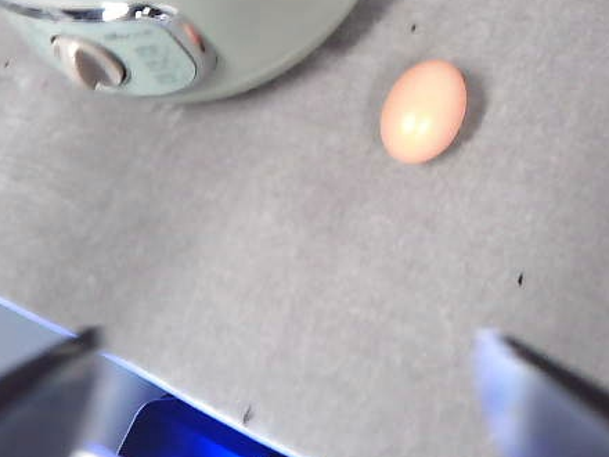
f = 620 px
How far away from the viewer does point [289, 321] sit? Answer in centimeters. 35.4 cm.
How far off is point [588, 421] from point [235, 180]? Answer in centimeters. 31.2 cm.
Is it the case that point [444, 258] is closer to the camera than point [588, 421]? Reply YES or NO. NO.
